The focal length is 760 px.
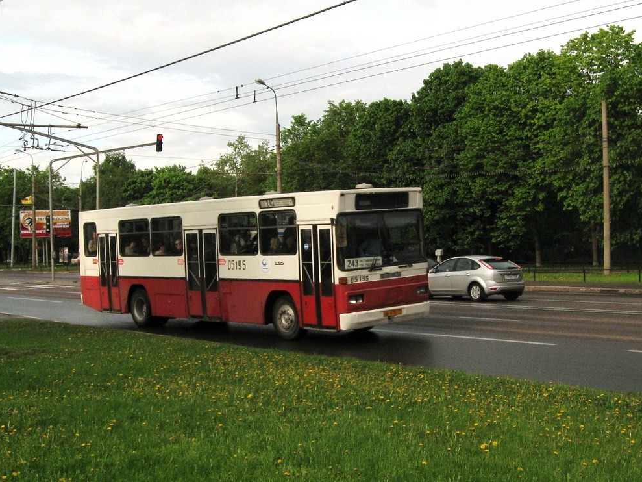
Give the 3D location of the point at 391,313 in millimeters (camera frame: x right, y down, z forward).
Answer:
(1375, 1420, 14936)

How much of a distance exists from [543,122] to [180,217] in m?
35.6

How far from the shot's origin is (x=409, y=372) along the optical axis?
10179 millimetres

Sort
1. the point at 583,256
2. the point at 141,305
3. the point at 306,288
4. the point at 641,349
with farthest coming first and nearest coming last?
the point at 583,256
the point at 141,305
the point at 306,288
the point at 641,349

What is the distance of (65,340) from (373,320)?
5.99m

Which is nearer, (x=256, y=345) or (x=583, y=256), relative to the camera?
(x=256, y=345)

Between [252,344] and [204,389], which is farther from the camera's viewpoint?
[252,344]

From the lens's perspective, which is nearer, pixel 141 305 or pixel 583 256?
pixel 141 305

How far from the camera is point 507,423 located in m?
6.80

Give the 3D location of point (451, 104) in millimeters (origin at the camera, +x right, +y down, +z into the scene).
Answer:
(8931, -9309, 52117)

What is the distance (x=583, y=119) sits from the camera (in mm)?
45643

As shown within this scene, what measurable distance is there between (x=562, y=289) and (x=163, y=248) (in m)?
18.6

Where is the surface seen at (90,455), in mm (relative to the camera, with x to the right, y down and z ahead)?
(-1774, 1647, 5865)

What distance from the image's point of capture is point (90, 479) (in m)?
5.32

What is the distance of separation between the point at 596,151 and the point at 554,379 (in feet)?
124

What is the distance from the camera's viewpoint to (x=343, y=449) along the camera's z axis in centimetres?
589

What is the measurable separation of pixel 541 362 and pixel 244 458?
719cm

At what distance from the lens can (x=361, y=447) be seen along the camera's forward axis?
19.6 ft

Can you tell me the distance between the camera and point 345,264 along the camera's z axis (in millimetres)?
14343

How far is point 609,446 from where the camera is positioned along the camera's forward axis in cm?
595

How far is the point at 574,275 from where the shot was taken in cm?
3771

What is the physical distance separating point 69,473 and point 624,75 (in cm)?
4407

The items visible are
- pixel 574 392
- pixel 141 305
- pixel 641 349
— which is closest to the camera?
pixel 574 392
